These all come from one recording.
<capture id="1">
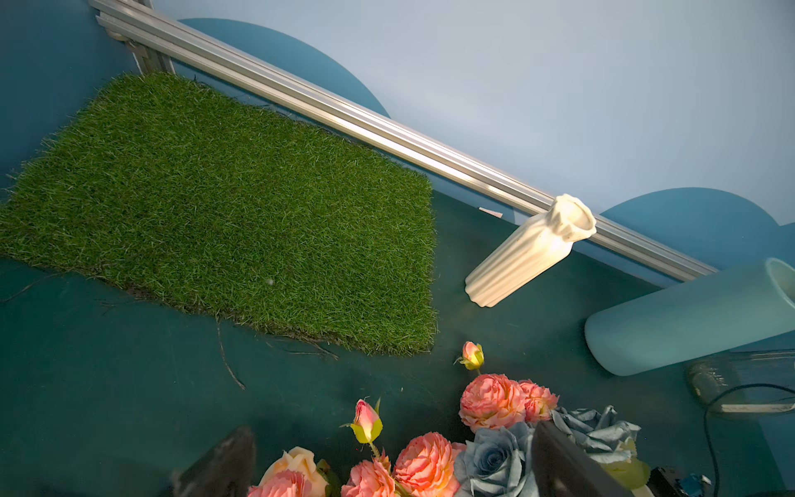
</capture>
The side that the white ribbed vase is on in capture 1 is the right.
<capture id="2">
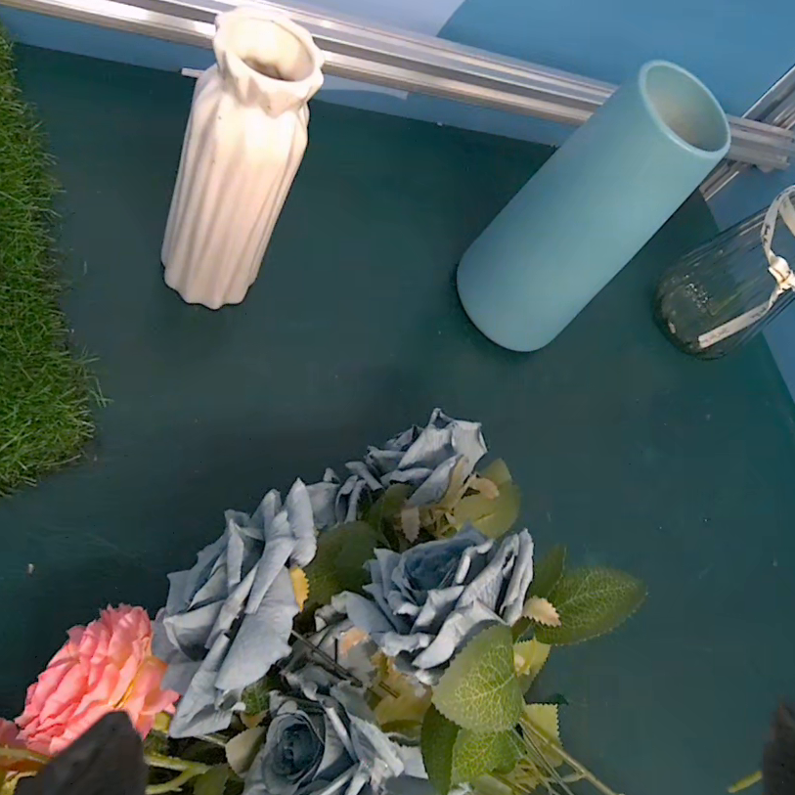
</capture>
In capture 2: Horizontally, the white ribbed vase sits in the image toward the left.
